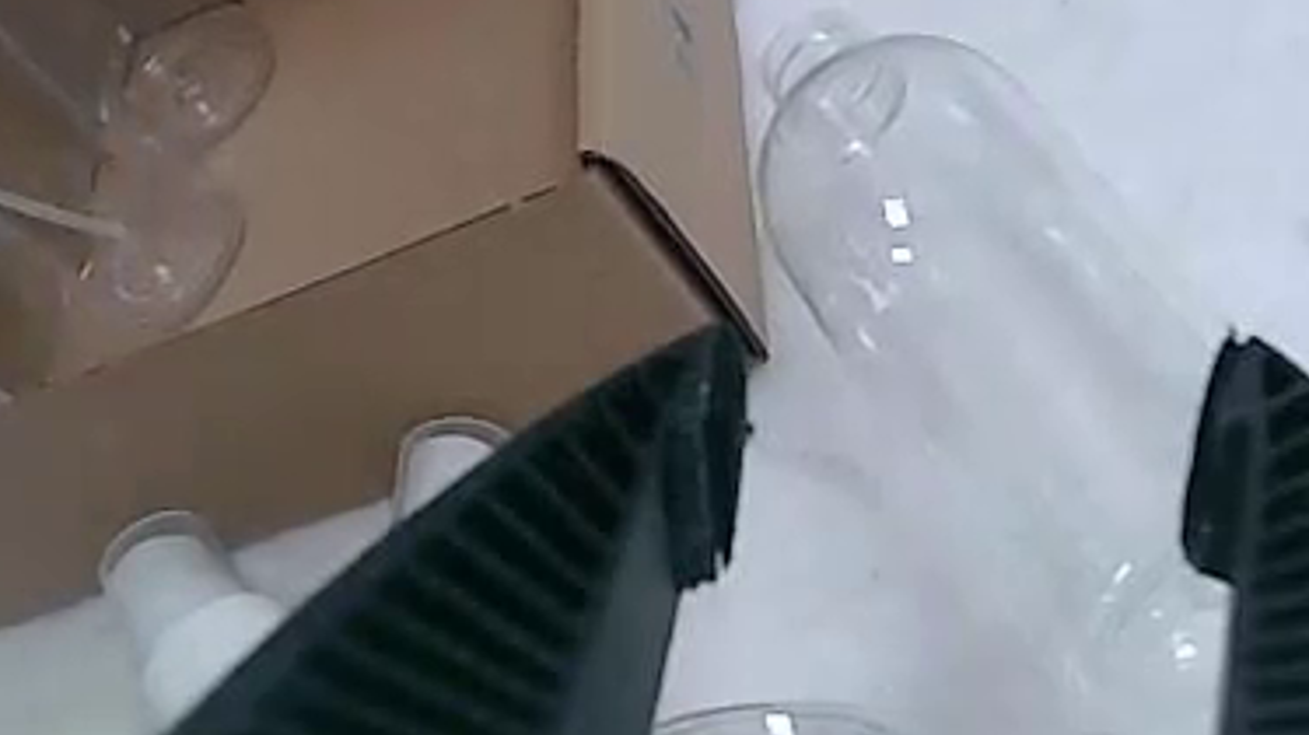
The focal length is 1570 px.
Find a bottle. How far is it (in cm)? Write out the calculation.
Pixel: (974, 281)
Opposite edges: (885, 429), (1144, 255)
Apparent span = √((1144 - 885)² + (429 - 255)²) = 312 px
Real span ≈ 4.7 cm
Depth = focal length × real span / apparent span = 1570 × 4.7 / 312 = 23.7 cm
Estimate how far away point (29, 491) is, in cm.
24.6
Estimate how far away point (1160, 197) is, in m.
0.241
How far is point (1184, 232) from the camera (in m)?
0.236
